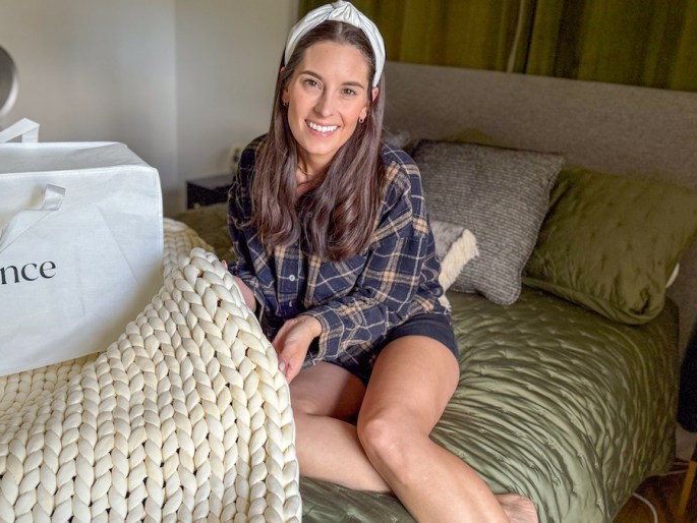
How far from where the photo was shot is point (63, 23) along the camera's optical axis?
3.11 metres

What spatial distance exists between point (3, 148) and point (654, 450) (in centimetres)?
163

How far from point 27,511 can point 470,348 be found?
1025 millimetres

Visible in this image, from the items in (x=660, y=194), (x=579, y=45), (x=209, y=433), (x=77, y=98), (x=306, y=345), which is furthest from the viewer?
(x=77, y=98)

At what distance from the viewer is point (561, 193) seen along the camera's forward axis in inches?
75.7

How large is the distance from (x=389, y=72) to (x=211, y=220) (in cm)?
90

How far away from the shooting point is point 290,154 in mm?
1352

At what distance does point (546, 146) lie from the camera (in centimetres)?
222

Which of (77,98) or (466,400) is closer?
(466,400)

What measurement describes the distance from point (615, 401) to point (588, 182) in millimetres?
621

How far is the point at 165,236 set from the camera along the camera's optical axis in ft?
4.90

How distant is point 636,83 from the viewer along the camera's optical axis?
2.14m

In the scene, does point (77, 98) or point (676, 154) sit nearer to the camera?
point (676, 154)

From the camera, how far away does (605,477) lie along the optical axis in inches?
58.7

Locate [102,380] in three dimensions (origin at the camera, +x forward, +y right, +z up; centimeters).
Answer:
(100, -36, -17)

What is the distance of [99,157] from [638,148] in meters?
1.55

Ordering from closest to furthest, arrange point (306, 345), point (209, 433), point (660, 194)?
point (209, 433) < point (306, 345) < point (660, 194)

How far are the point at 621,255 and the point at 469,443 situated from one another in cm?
78

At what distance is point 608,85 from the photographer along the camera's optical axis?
2121mm

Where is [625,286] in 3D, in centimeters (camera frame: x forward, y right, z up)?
(176, 68, -6)

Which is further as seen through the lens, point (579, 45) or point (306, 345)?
point (579, 45)

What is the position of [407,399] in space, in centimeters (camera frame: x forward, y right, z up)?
(118, 10, -23)

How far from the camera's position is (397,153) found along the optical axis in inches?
55.6
